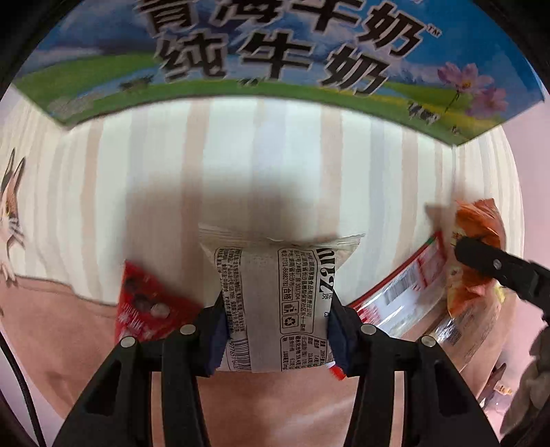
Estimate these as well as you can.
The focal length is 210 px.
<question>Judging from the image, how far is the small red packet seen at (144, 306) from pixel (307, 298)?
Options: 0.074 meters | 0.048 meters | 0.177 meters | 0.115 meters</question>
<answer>0.115 meters</answer>
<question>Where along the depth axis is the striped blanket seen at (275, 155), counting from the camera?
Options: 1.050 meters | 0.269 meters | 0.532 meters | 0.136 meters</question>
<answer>0.136 meters</answer>
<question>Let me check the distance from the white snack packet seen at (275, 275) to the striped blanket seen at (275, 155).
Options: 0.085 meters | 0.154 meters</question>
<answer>0.085 meters</answer>
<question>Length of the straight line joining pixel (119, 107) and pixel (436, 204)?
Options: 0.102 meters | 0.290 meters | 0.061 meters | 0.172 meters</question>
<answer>0.290 meters</answer>
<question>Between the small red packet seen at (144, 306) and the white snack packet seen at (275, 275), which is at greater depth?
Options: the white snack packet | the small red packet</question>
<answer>the small red packet</answer>
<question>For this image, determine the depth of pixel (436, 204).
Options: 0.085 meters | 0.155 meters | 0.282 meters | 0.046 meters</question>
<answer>0.155 meters</answer>
